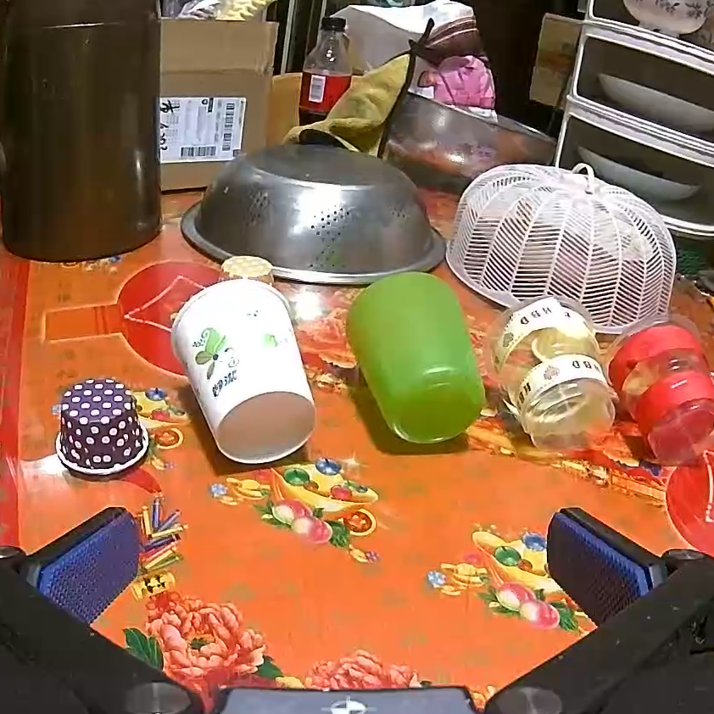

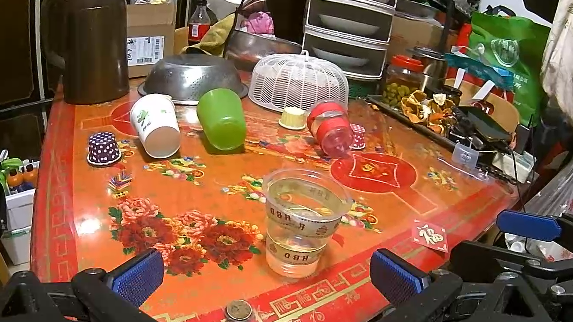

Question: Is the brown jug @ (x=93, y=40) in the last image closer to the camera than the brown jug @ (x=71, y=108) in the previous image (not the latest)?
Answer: no

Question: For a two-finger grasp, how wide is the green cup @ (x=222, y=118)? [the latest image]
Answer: 6.2 cm

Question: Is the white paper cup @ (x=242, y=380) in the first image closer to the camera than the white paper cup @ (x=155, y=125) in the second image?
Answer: yes

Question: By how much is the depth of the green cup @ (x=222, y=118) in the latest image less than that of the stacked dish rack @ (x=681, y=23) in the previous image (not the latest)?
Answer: 8.1 cm

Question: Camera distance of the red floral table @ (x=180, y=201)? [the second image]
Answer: 34.4 cm

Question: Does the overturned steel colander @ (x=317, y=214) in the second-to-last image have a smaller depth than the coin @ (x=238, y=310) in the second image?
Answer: no

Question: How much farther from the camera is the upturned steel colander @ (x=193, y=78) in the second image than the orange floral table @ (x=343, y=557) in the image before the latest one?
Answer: 32.9 cm

